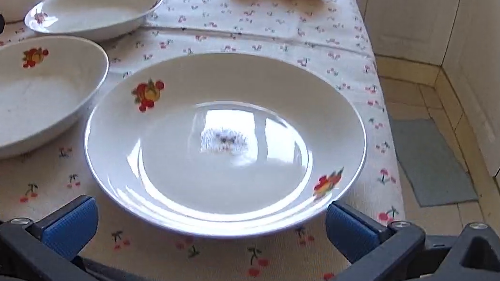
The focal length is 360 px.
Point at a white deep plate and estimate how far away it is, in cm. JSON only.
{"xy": [215, 144], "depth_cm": 24.8}
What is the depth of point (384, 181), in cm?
22.2
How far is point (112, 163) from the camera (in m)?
0.214
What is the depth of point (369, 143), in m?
0.253
